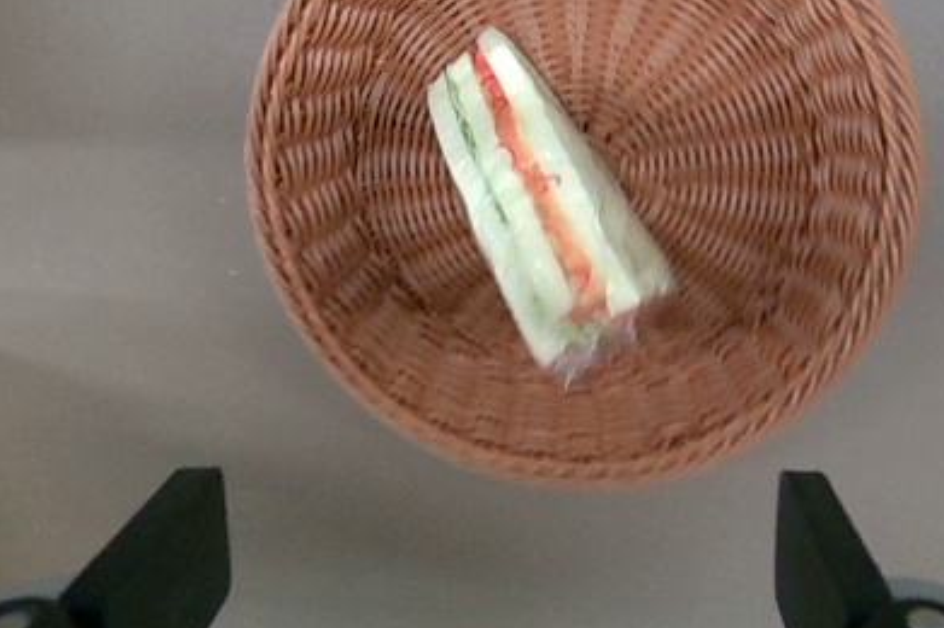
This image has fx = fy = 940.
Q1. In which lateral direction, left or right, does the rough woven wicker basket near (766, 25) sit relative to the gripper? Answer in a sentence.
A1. Relative to my fingers, the rough woven wicker basket near (766, 25) is on my right.

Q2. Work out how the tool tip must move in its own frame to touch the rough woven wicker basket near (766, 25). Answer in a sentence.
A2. Move the gripper 10.0 cm right, 7.9 cm up and 28.3 cm forward.

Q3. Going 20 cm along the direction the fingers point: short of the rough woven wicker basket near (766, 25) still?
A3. Yes.

